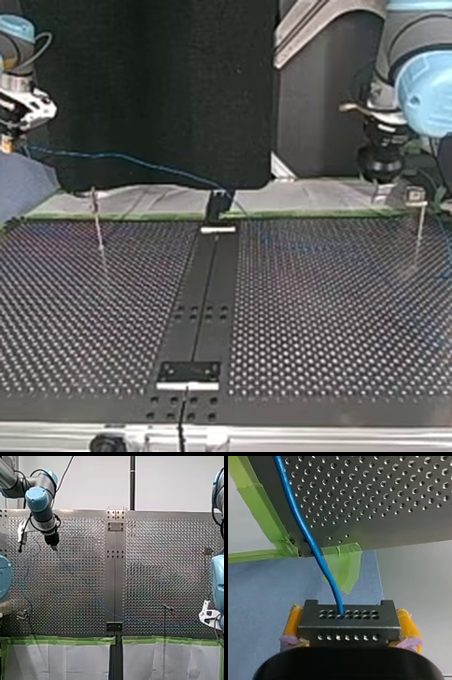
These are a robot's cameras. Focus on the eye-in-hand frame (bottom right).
For pixel <297, 598> and pixel <321, 537>, how much farther from the camera is the first? Tell me briefly. Just about 207 mm.
Estimate depth: pixel <250, 563>. Tell me briefly. 665 mm, roughly.
i need the depth for pixel <438, 534>
Tell me briefly. Depth: 442 mm.
Let me know the depth of pixel <414, 616>. Answer in a sentence. It's 704 mm away.
Need depth of pixel <397, 466> from the camera. Tell me briefly. Roughly 373 mm.
